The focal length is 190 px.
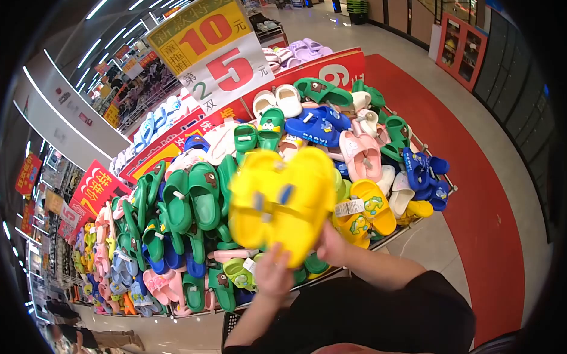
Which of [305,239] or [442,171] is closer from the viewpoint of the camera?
[305,239]

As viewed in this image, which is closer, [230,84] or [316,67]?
[230,84]

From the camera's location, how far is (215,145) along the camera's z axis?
68.1 centimetres

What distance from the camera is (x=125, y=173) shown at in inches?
29.76

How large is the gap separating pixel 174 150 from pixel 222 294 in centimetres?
68.6

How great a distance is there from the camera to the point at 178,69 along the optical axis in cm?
46.5

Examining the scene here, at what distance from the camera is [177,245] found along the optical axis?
1.739 feet

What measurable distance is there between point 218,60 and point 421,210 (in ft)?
2.915

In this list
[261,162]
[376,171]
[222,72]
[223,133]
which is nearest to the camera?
[261,162]

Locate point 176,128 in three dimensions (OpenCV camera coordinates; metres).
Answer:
(-0.491, -0.224, 0.725)

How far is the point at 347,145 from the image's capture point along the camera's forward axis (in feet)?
1.872

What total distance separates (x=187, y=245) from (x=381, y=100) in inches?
43.43

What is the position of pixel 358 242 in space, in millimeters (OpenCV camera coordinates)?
(258, 222, 565)

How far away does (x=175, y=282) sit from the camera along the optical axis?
555mm

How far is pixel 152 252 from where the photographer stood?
1.633ft

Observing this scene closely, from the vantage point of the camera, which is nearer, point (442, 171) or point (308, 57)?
point (442, 171)

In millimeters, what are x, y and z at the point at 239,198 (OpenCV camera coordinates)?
(-96, 46, 392)

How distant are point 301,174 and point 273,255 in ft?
0.515

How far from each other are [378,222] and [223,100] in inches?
27.44

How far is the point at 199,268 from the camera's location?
0.582 m

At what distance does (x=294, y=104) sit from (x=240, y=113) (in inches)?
11.32

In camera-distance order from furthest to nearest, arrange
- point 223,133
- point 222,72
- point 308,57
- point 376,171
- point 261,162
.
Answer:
point 308,57
point 223,133
point 376,171
point 222,72
point 261,162

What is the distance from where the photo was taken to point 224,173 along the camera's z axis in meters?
0.584
